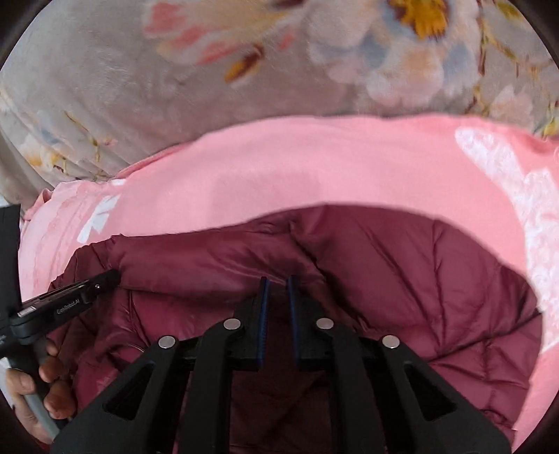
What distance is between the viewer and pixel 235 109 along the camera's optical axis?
0.225 metres

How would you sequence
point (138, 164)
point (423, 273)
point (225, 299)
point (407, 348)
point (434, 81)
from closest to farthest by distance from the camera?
point (407, 348)
point (423, 273)
point (225, 299)
point (434, 81)
point (138, 164)

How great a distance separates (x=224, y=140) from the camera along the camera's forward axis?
237 millimetres

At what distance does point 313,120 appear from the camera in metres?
0.232

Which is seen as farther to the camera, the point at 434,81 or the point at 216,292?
the point at 434,81

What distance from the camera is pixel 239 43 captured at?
5.62 inches

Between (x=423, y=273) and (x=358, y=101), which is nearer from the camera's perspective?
(x=423, y=273)

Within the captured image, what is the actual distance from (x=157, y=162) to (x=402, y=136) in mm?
336

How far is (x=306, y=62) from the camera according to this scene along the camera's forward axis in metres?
0.167

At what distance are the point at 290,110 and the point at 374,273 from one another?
0.213 metres

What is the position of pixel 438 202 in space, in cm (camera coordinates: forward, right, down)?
(13.6, 12.8, -1.9)

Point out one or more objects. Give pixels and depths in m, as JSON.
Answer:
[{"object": "pink blanket", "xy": [314, 167], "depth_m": 0.175}]

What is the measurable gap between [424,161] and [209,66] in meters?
0.232

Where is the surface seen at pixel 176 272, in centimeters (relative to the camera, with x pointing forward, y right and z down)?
(13.9, -7.4, 3.3)

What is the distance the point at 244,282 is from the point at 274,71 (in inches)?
7.83

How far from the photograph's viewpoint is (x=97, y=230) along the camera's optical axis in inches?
9.58

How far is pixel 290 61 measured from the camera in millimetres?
166

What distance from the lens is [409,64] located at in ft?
0.481
